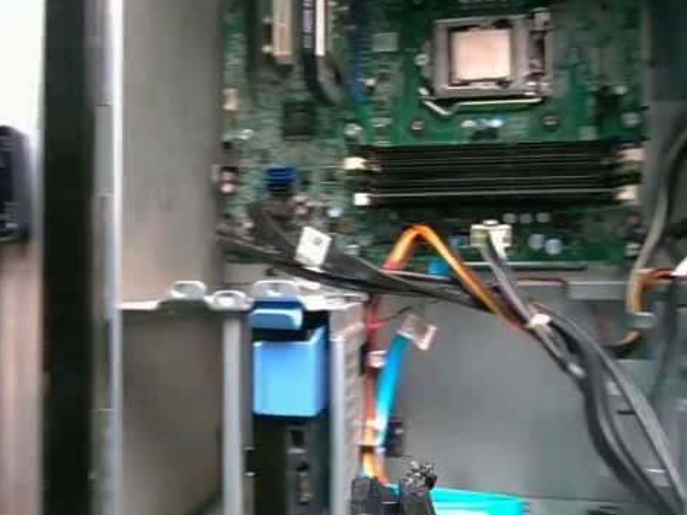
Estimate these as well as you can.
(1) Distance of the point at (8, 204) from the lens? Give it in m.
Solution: 0.391 metres
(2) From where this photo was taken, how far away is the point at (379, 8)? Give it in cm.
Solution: 34.9 centimetres
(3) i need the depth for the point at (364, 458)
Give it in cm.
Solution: 26.5 centimetres
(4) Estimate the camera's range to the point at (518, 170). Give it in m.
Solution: 0.322 metres
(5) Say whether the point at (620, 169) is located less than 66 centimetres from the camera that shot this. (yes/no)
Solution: yes
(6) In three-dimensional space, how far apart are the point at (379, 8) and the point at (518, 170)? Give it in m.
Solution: 0.130 metres
